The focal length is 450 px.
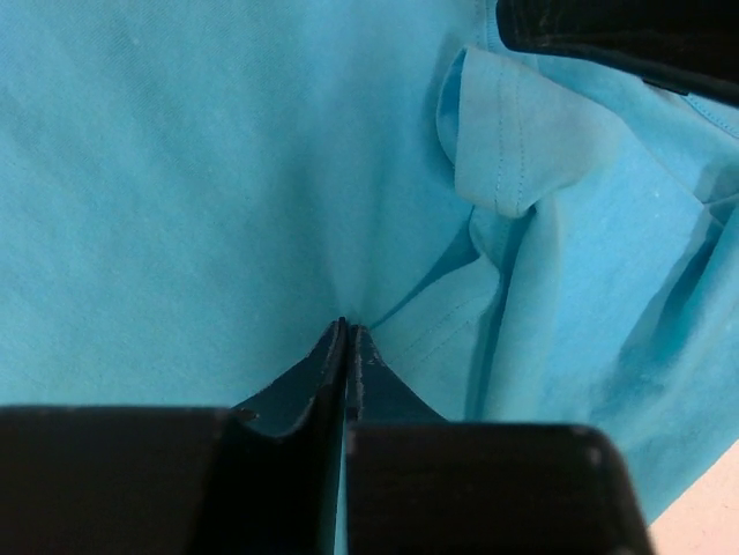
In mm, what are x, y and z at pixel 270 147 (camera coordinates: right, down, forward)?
(-30, -41, 141)

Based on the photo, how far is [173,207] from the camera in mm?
137

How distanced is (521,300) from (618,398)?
0.203 ft

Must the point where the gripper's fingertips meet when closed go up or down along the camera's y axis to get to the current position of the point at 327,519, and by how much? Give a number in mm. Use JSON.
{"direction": "down", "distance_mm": 23}

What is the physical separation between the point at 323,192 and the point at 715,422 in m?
0.177

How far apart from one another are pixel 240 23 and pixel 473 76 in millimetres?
72

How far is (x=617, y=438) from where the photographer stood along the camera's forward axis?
0.558 feet

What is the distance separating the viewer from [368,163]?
0.486ft

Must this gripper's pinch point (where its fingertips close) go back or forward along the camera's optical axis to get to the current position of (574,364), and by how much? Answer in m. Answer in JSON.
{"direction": "forward", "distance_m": 0.021}

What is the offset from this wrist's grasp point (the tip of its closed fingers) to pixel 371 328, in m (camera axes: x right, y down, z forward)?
(0.007, -0.001, 0.005)

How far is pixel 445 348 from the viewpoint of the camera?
0.518ft

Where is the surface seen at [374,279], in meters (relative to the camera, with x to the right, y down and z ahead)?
(0.002, 0.000, 0.153)

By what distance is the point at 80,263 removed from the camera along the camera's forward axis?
13.3 centimetres

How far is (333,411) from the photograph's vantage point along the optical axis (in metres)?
0.080

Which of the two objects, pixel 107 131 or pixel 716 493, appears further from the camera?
pixel 716 493

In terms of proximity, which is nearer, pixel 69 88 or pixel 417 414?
pixel 417 414

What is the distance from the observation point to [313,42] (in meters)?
0.140

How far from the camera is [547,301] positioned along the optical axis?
0.150 m

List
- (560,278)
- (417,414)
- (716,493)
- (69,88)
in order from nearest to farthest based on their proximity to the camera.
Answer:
1. (417,414)
2. (69,88)
3. (560,278)
4. (716,493)

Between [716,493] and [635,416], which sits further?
[716,493]

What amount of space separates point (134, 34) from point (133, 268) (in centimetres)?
6.8

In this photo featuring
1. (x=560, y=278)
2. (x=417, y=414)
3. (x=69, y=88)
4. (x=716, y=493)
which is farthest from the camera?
(x=716, y=493)

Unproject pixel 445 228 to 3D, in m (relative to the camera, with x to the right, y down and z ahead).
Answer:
(0.027, -0.018, 0.156)

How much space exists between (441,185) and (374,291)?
4.3cm

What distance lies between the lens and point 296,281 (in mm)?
147

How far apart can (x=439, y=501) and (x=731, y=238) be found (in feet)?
0.628

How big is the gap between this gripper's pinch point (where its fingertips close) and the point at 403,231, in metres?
0.039
